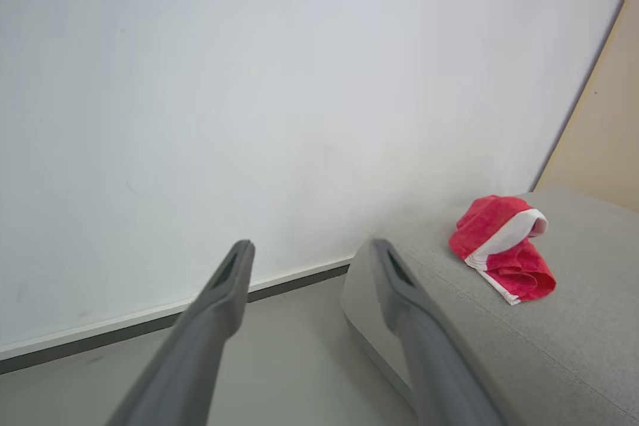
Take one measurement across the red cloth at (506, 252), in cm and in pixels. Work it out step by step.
True span: about 13.2 cm
Edges: (484, 277), (542, 214)
Apparent span = sqrt((542 - 484)^2 + (277 - 214)^2) = 86 px
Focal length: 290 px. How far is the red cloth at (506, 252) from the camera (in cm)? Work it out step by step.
Distance from the camera = focal length * true span / apparent span = 290 * 13.2 / 86 = 44.5 cm
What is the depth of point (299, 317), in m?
0.805
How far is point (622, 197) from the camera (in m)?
1.128
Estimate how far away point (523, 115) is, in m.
1.121
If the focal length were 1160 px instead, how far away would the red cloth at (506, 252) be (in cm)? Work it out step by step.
Distance from the camera = focal length * true span / apparent span = 1160 * 13.2 / 86 = 178.0 cm
